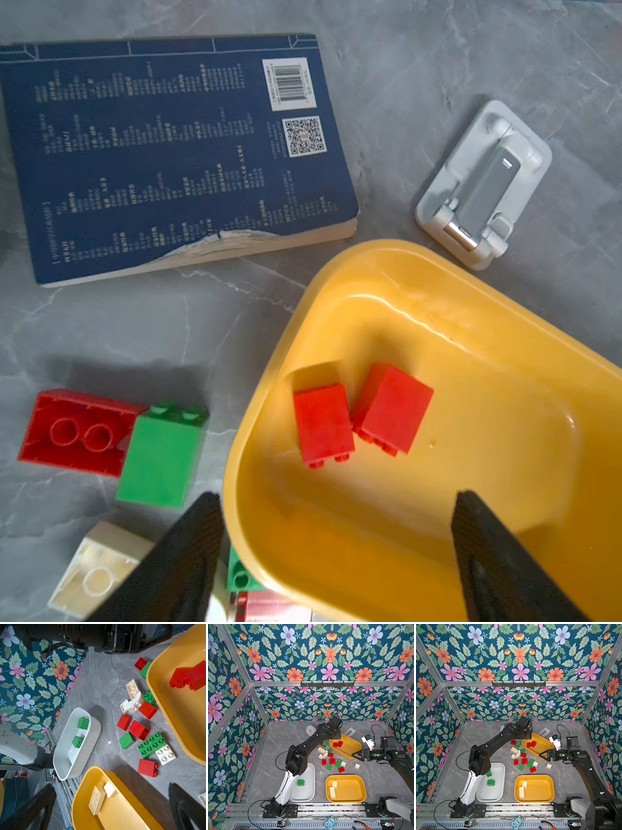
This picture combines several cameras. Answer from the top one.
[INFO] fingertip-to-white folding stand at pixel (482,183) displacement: 4 inches right; 2 inches up; 7 inches forward
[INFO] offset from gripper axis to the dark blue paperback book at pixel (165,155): 4 inches left; 3 inches up
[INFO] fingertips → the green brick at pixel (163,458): 5 inches
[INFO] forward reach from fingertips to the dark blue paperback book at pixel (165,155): 6 inches
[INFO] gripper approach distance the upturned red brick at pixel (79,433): 3 inches
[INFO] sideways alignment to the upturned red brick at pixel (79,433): 5 inches left
